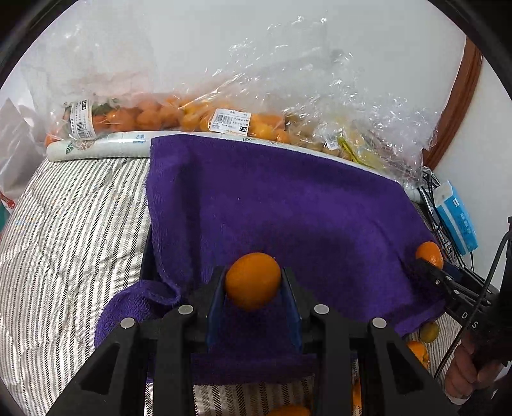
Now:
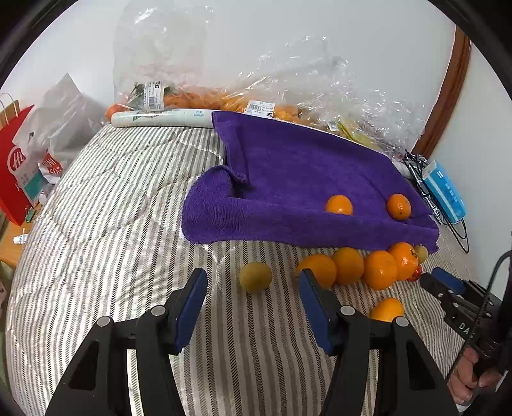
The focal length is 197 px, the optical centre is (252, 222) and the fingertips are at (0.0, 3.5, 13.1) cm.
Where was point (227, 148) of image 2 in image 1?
[154, 228]
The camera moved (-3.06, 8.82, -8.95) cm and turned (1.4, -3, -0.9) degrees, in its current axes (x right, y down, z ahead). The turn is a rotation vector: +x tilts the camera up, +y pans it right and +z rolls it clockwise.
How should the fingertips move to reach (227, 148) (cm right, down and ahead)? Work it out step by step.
In image 1: (154, 228)
Lens distortion: small
Without the rotation = (154, 228) rotated by (-1.4, 3, 0.9) degrees = (166, 231)
Shift in y = 231 - 148 = 83 px
Pixels from centre = 231 - 222 = 9 px
Depth = (focal length × move down - pixels from centre × move ahead) / shift = (197 × 8.82 - 9 × (-8.95)) / 83 = (1737.54 - (-80.55)) / 83 = 1818.09 / 83 = 21.9 cm
Right of the camera ≈ -2.9 cm
Down from the camera ≈ -8.7 cm
From the fingertips = (right, down, depth) - fingertips = (-2.9, -8.7, 21.9) - (0.0, 3.5, 13.1) = (-2.9, -12.2, 8.8) cm
Would closing now pinch that exact spot? no
